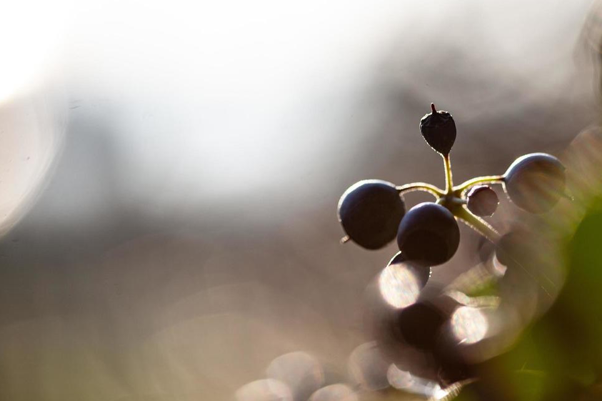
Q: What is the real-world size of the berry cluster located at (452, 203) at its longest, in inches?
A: 0.9
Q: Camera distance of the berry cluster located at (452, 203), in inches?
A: 3.6
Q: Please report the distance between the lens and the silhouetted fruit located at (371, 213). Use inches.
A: 4.1
